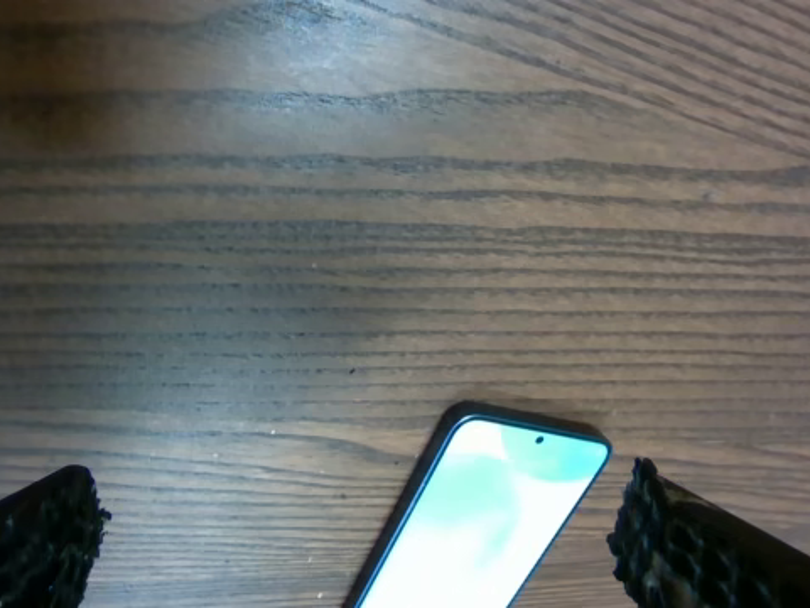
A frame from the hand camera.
Tell me the sideways distance I'd have to cover to line up with the phone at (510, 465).
(1) left 5.4 cm
(2) right 5.4 cm
Answer:
2
How far forward is the phone, measured from the fingertips along where the gripper points?
(1) 8.6 cm
(2) 3.1 cm
(3) 5.1 cm
Answer:
1
